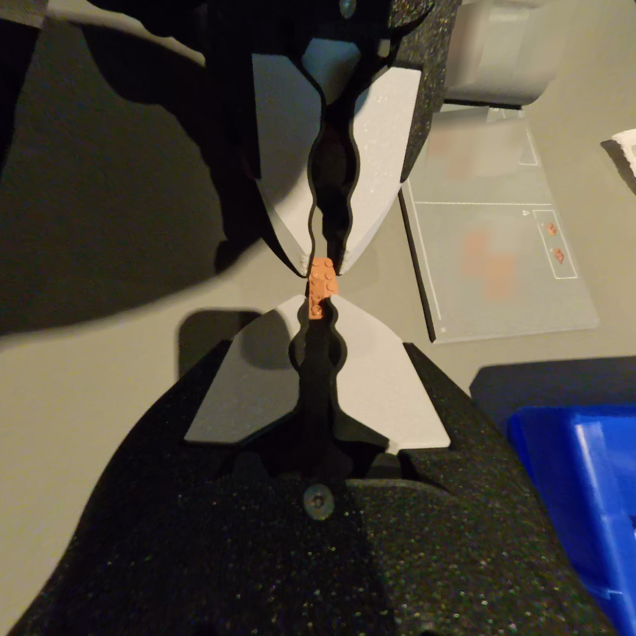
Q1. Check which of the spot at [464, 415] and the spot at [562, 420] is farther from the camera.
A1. The spot at [562, 420].

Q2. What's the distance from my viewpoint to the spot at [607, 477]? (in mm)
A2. 104 mm.

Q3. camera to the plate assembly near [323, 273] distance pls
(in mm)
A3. 156 mm.

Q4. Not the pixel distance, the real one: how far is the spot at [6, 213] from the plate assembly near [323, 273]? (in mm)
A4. 167 mm.

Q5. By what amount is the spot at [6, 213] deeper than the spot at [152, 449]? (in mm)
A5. 76 mm.

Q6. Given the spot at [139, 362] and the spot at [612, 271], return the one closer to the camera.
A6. The spot at [139, 362].

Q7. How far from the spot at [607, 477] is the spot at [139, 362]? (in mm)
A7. 207 mm.

